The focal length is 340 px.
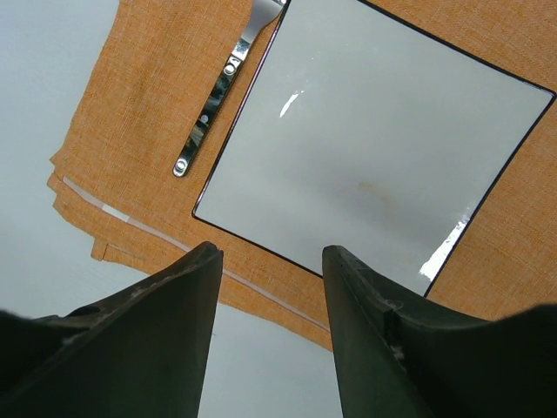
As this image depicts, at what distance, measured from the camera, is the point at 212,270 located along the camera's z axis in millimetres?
131

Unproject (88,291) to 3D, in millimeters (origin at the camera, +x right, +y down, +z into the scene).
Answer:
(-188, 85, 339)

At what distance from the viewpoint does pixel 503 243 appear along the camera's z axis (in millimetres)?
293

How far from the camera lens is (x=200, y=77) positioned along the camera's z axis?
0.291m

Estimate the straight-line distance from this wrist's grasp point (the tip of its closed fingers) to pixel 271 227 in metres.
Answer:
0.151

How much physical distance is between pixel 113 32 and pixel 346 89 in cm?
20.2

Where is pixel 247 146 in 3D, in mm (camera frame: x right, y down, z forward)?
(-24, -50, 290)

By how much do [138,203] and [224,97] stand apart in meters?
0.123

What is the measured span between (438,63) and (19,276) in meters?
0.435

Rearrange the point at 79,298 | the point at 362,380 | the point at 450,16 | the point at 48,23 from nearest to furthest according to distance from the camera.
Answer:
the point at 362,380 < the point at 450,16 < the point at 48,23 < the point at 79,298

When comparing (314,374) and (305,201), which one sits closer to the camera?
(305,201)

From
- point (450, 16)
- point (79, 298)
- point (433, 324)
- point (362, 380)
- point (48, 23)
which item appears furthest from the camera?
point (79, 298)

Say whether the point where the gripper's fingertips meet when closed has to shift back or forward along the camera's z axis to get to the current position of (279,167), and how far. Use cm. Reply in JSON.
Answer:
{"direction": "forward", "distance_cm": 14.2}

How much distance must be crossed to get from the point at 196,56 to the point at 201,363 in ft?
0.833

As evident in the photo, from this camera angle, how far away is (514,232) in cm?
29.0

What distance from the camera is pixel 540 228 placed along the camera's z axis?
11.26 inches

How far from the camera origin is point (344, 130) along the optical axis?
0.283m

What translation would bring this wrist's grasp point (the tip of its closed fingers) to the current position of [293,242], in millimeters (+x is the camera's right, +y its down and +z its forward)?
(18, 13, 152)

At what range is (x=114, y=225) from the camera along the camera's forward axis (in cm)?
31.2

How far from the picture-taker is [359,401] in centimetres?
8.6

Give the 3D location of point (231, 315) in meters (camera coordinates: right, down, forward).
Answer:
(-0.043, 0.107, 0.332)

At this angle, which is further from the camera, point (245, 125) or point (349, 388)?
point (245, 125)

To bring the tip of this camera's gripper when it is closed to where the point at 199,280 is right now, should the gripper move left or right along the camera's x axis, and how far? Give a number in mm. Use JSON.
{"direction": "left", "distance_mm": 22}

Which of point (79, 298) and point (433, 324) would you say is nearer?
point (433, 324)

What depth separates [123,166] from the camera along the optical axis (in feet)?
0.993

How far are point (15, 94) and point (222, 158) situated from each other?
0.202m

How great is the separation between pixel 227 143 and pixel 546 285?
299mm
